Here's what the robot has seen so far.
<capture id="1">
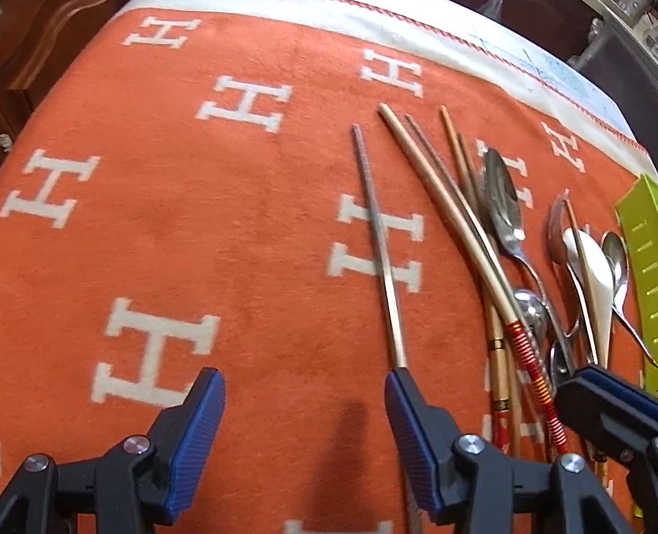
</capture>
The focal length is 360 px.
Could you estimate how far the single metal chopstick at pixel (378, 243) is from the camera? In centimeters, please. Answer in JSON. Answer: {"value_cm": 17.2}
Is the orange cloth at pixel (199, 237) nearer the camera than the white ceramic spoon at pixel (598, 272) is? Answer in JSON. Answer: {"value": true}
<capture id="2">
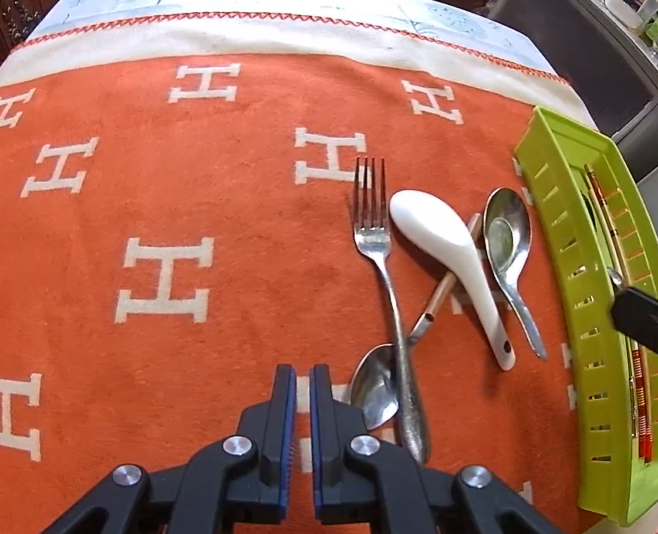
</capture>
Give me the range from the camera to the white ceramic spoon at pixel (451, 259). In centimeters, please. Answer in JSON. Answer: {"value_cm": 18.2}
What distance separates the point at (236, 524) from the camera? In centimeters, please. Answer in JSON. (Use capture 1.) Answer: {"value_cm": 11.1}
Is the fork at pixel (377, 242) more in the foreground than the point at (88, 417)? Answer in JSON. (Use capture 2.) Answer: {"value": false}
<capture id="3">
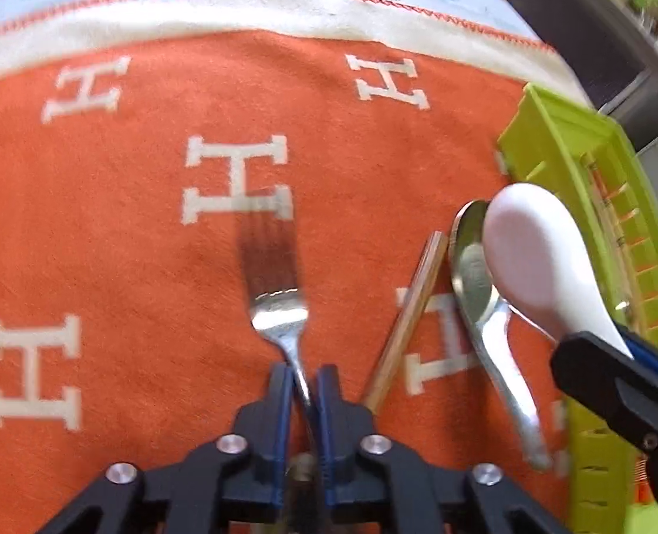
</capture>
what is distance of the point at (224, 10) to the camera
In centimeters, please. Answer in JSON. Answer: {"value_cm": 18.8}
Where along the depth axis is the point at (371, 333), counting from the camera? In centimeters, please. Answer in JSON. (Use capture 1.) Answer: {"value_cm": 15.5}
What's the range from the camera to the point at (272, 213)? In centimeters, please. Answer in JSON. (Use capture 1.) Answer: {"value_cm": 16.6}
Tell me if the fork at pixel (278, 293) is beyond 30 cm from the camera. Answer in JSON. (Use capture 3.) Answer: {"value": false}
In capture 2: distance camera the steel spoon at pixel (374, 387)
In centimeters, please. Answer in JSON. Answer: {"value_cm": 16.2}
